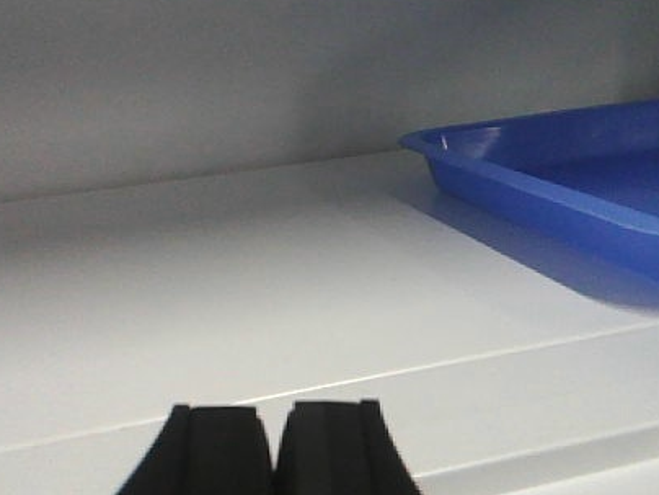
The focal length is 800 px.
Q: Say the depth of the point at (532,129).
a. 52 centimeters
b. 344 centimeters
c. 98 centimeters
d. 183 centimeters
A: a
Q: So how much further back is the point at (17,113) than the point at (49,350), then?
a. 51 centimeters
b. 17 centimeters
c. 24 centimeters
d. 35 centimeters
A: c
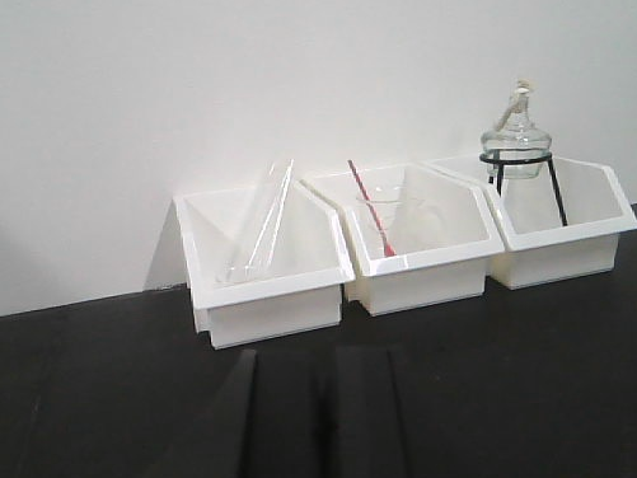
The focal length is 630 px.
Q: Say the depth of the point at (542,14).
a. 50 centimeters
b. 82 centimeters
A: b
